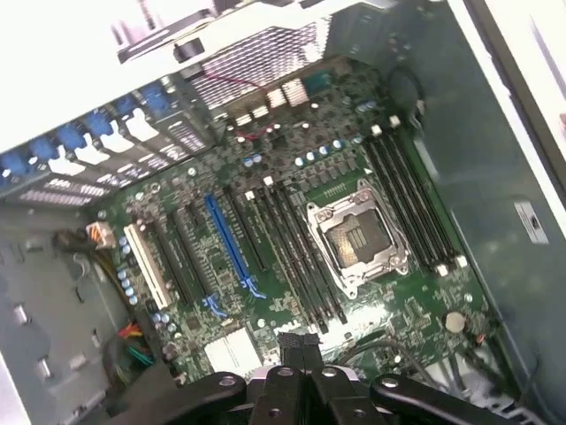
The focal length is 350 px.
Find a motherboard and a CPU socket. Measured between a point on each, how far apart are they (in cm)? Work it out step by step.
Motherboard: at (307, 225), depth ≈ 33.2 cm
CPU socket: at (360, 243), depth ≈ 34.2 cm
Gap across the image ≈ 5.6 cm
Depth gap = 34.2 − 33.2 = 1.0 cm
Distance = √(gap across the image² + depth gap²) = √(5.6² + 1.0²) = 5.7 cm
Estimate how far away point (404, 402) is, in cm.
8.7
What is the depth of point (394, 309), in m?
0.34
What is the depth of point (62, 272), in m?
0.28
